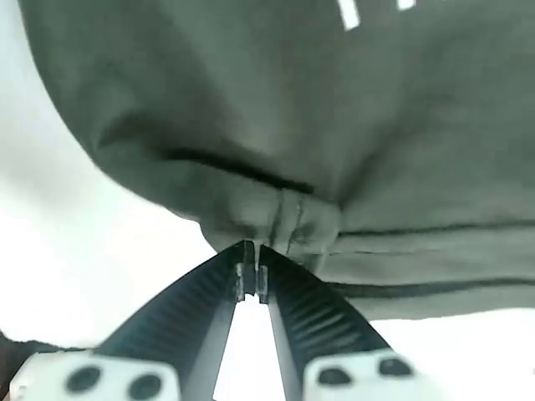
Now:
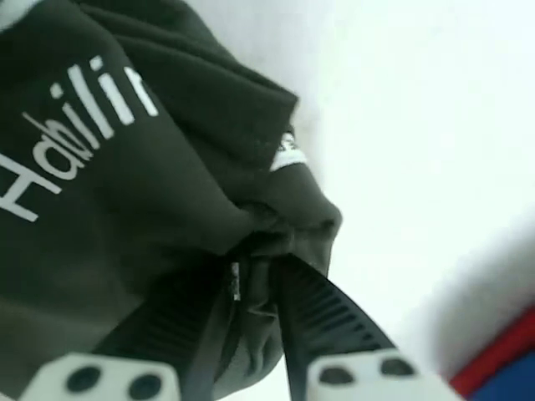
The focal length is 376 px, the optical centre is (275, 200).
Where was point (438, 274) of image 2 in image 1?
out of view
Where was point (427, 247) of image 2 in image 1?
out of view
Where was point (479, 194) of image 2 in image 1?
out of view
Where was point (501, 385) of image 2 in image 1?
out of view
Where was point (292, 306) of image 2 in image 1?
on the gripper
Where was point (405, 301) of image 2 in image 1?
out of view
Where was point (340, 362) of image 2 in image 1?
on the gripper
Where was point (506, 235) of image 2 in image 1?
out of view
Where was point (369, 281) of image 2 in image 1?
out of view
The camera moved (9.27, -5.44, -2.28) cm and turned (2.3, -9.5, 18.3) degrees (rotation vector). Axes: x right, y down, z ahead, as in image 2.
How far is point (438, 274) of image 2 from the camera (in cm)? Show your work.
Match in image 1: out of view, so can't triangulate
Estimated depth ~ 13.8 cm
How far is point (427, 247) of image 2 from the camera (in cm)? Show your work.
Match in image 1: out of view, so can't triangulate
Estimated depth ~ 13.3 cm
